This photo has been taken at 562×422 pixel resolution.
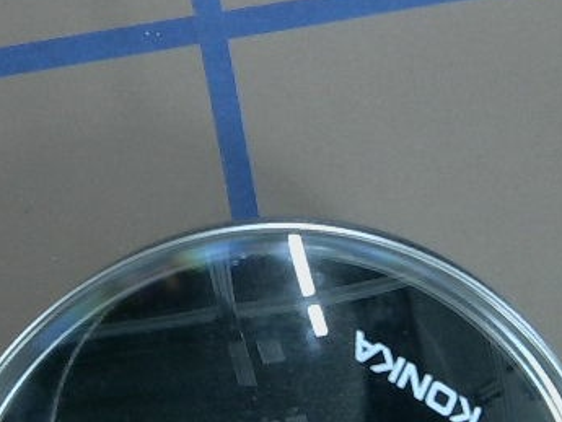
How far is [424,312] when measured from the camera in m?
0.225

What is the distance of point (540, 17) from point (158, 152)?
0.486 feet

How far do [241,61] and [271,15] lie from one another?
19 millimetres

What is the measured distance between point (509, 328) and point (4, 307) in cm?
17.0

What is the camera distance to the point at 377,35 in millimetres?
277

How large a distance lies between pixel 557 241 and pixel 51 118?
0.190 m

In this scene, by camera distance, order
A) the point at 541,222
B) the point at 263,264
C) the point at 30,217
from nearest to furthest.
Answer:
the point at 263,264 → the point at 30,217 → the point at 541,222

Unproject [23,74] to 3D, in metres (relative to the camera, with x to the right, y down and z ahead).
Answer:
(-0.089, -0.047, 0.262)

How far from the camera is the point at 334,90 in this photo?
0.275 metres

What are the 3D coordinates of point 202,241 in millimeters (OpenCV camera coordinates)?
(-20, 8, 190)

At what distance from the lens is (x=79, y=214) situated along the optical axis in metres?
0.264

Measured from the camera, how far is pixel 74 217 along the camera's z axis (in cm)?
26.4

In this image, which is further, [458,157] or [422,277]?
[458,157]

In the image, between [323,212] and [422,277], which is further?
[323,212]

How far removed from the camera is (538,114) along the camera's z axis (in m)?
0.285

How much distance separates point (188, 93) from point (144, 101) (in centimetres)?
1.6

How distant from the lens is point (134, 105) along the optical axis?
0.266 meters

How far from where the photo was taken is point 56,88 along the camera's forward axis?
26.3 cm

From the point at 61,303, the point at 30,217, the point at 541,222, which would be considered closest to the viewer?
the point at 61,303

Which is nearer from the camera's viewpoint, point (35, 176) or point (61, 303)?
point (61, 303)

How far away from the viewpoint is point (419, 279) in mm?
195

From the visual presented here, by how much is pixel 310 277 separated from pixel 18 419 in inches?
3.88

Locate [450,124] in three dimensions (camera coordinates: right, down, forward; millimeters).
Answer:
(62, -32, 281)
